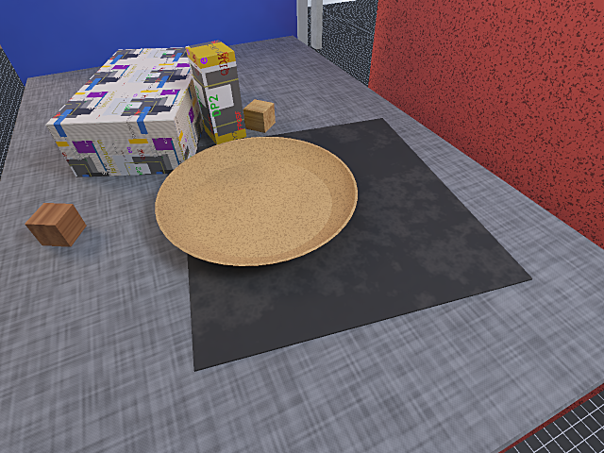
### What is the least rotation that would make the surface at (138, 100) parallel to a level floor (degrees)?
0

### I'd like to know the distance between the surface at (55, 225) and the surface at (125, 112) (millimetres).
143

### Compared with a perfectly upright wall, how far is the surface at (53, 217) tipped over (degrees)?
89

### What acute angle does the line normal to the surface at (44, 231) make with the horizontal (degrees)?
0

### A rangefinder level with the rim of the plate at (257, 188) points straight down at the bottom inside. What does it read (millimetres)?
19

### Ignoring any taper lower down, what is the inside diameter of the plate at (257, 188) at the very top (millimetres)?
199

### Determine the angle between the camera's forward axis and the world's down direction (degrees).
45

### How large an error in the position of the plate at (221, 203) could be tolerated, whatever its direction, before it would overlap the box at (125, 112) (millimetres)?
7

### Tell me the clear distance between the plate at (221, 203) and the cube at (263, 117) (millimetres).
53

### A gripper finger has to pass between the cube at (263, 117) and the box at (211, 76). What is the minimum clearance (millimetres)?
10

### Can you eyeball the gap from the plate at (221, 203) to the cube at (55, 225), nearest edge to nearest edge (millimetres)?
78

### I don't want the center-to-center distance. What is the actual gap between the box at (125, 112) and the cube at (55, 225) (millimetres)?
79

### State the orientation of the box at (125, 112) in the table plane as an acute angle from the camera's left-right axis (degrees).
88

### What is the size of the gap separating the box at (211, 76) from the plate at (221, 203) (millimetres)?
36

